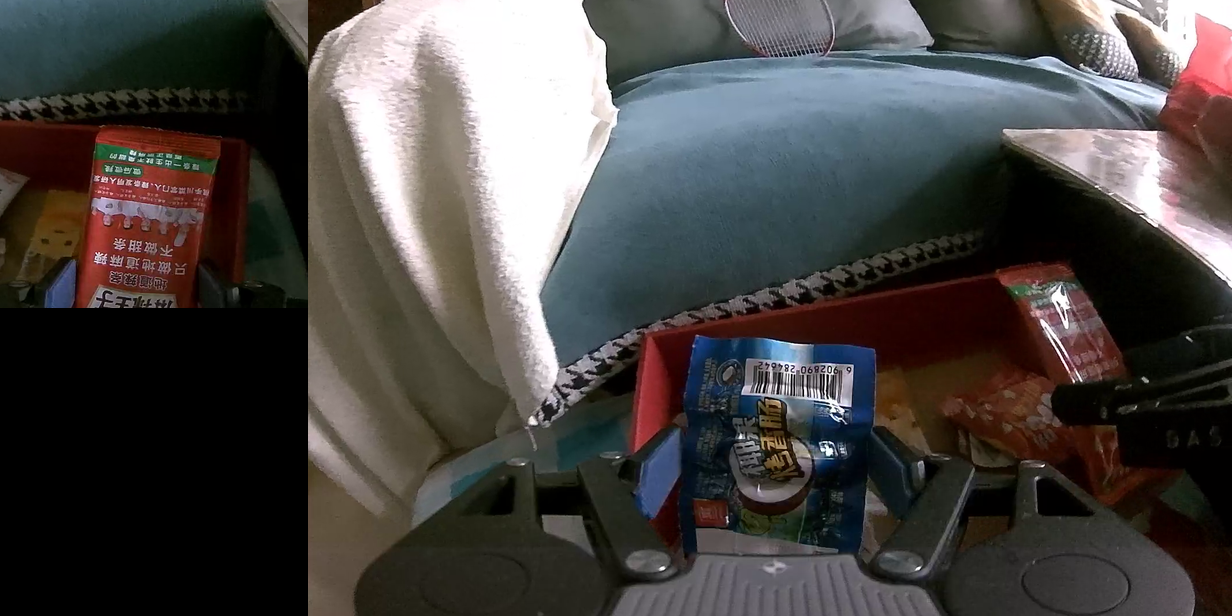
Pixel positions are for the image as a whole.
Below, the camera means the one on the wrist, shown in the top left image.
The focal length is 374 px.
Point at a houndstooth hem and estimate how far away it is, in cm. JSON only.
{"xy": [60, 105], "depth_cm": 28.8}
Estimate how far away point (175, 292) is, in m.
0.130
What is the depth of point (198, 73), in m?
0.285
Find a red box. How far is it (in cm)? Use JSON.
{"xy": [0, 138], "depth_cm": 28.7}
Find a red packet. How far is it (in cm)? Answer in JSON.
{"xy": [148, 268], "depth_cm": 13.3}
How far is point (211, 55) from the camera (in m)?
0.276
